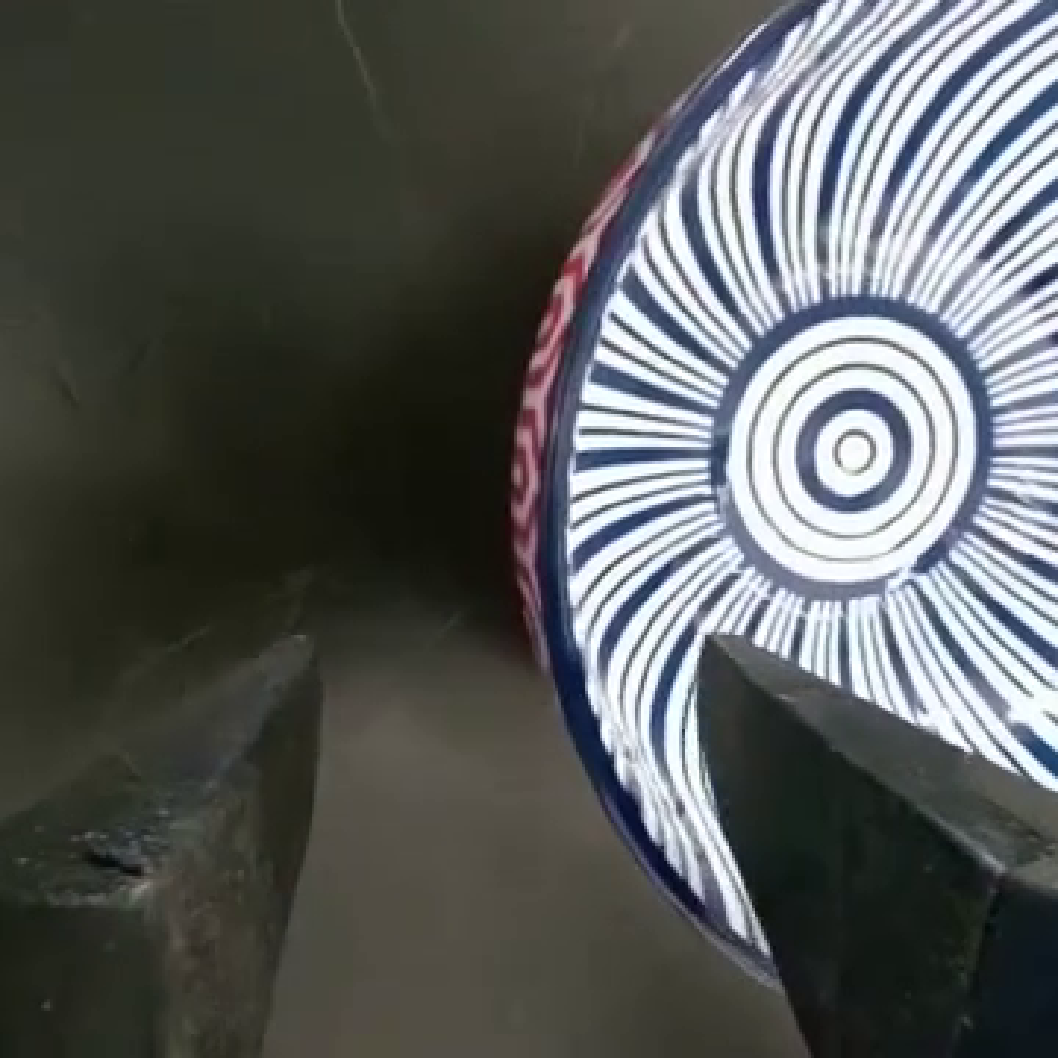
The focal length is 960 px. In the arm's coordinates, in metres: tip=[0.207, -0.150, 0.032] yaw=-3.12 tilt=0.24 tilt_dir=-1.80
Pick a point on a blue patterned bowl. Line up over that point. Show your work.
Blue patterned bowl: at (953, 424)
Going straight down, the gripper lands at: (494, 606)
Gap right in the image ~ 0.064 m
Gap up in the image ~ 0.030 m
Image right, in the arm's axes = (cos(yaw), sin(yaw)) = (cos(-3.12), sin(-3.12)) = (-1.000, -0.022)
Image up, in the arm's axes = (-sin(yaw), cos(yaw)) = (0.022, -1.000)
Move = gap right * image right + gap up * image up = 0.064 * (-1.000, -0.022) + 0.030 * (0.022, -1.000) = (-0.063, -0.031) m
New position = tip + move = (0.207, -0.150) + (-0.063, -0.031) = (0.144, -0.181) m
Length of the move = sqrt((-0.063)**2 + (-0.031)**2) = 0.070 m
Lined up before the move (within 0.02 m)? 0.070 >= 0.02, so no
